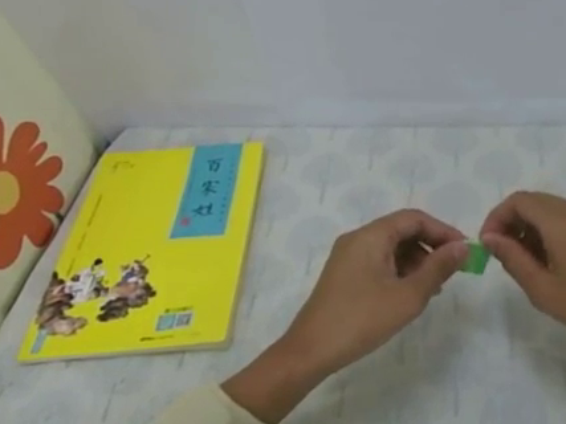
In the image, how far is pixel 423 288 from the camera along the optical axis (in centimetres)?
41.4

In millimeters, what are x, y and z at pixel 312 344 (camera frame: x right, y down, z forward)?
(19, 85, 402)

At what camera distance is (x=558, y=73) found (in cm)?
59.5

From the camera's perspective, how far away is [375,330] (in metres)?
0.405

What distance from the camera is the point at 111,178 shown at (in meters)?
0.714

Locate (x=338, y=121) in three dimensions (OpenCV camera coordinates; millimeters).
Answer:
(57, -106, 704)

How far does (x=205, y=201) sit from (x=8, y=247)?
0.164 m

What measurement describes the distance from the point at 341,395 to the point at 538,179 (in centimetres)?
29.1

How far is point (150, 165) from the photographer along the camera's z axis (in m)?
0.711

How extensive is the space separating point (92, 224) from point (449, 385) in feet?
1.225

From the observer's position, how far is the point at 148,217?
669 millimetres

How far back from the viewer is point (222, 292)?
0.594m

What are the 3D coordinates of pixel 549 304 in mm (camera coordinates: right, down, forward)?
(163, 66, 385)

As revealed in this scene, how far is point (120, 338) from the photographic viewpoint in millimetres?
595

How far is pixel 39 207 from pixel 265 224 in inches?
8.23

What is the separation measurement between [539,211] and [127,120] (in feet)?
1.606

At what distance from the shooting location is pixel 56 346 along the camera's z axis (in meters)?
0.603
